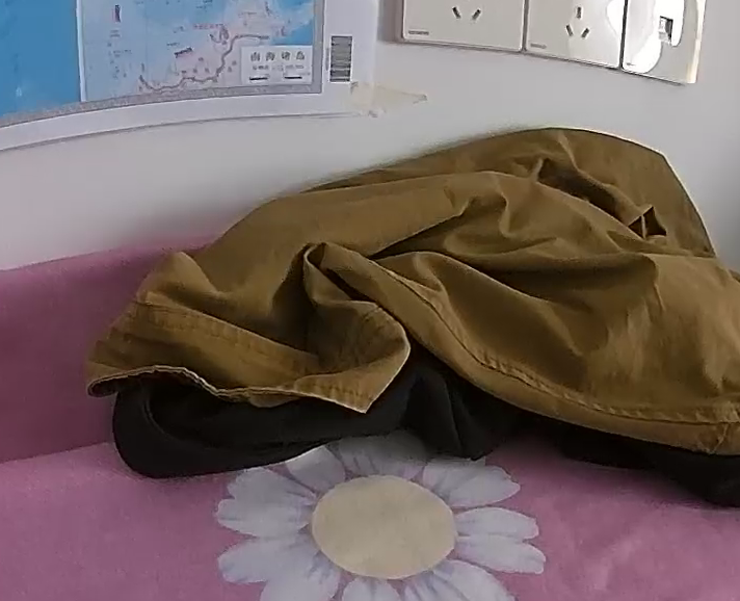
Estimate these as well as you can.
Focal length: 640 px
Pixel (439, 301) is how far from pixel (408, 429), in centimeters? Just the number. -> 7.1
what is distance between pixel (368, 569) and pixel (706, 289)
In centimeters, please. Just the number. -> 22.8
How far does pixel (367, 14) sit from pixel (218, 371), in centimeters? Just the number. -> 21.0
